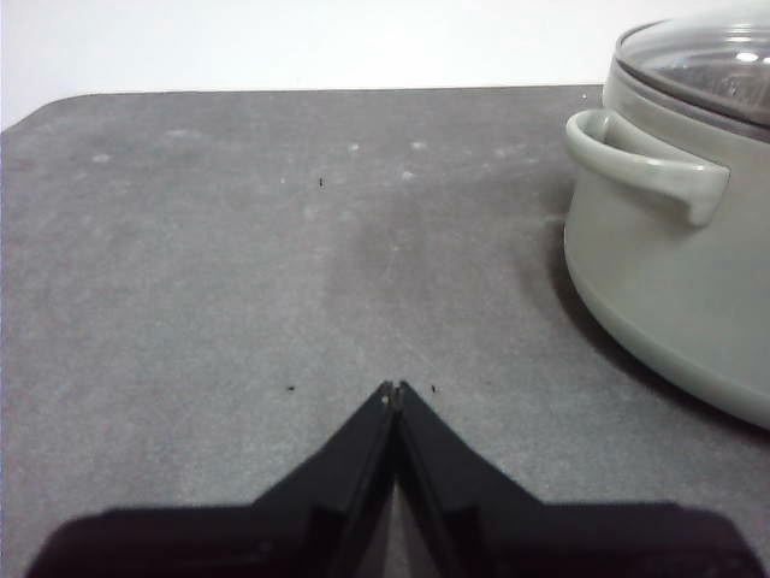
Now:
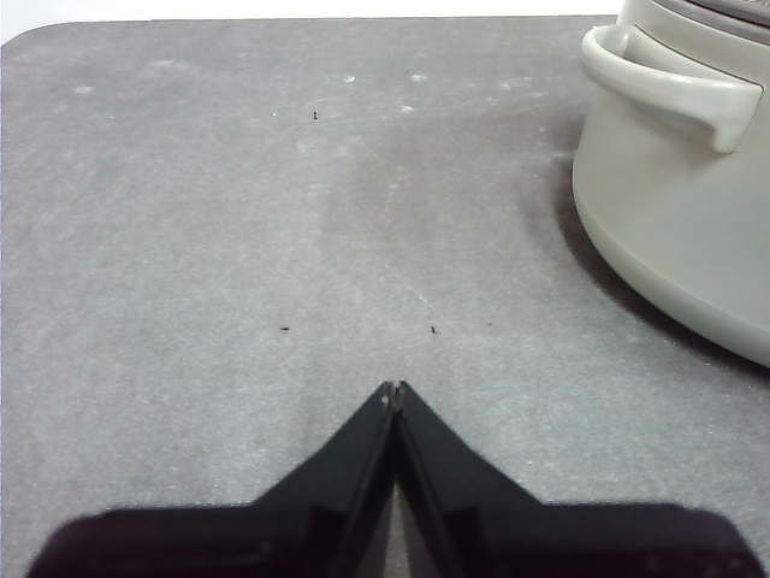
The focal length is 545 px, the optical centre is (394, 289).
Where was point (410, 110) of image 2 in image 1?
[411, 176]
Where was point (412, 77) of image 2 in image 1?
[412, 145]
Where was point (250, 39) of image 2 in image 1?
[260, 109]
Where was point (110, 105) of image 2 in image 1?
[127, 173]
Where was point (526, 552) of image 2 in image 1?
on the gripper
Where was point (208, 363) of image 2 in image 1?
[217, 422]
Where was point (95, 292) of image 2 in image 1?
[110, 353]
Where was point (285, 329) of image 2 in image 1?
[291, 388]
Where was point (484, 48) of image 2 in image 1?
[480, 117]
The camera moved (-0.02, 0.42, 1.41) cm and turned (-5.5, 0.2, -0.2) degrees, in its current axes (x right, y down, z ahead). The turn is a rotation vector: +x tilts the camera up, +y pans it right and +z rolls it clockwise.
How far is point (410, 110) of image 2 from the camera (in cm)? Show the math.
Match in image 1: (411, 176)
Lens distortion: small
With the camera's turn undone = (411, 176) rotated by (5.5, -0.2, 0.2) degrees = (410, 120)
Disparity in y = 120 - 110 = 10 px
Pixels from centre = 120 - 289 = -169 px
Depth = (focal length · move down - pixels from centre · move ahead) / disparity = (545 · 0.42 - (-169) · 1.41) / 10 = (228.9 - (-238.29)) / 10 = 467.19 / 10 = 46.7 cm
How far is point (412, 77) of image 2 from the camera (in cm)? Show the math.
Match in image 1: (412, 145)
Lens distortion: small
With the camera's turn undone = (412, 145) rotated by (5.5, -0.2, 0.2) degrees = (411, 87)
Disparity in y = 87 - 77 = 10 px
Pixels from centre = 87 - 289 = -202 px
Depth = (focal length · move down - pixels from centre · move ahead) / disparity = (545 · 0.42 - (-202) · 1.41) / 10 = (228.9 - (-284.82)) / 10 = 513.72 / 10 = 51.4 cm
